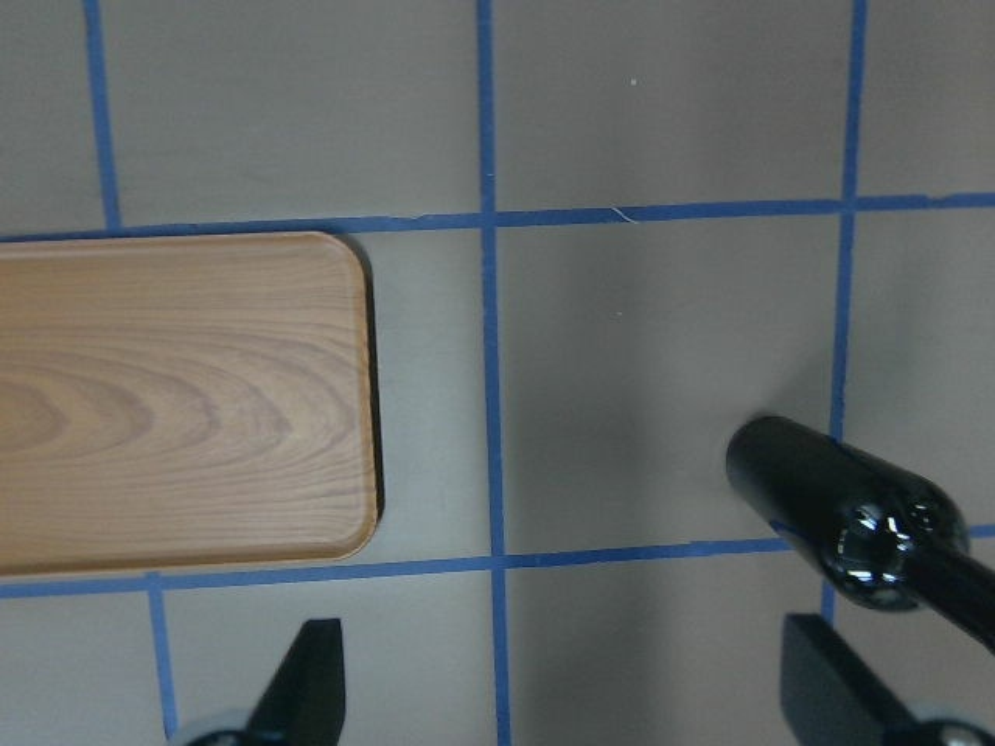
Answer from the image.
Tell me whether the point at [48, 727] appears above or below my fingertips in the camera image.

below

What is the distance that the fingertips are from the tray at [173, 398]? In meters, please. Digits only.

0.402

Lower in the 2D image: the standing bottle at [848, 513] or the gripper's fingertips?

the gripper's fingertips

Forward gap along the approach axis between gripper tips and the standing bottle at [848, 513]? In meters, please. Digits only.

0.196

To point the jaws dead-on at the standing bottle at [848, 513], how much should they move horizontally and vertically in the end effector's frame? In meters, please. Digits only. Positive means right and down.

(0.160, 0.032)

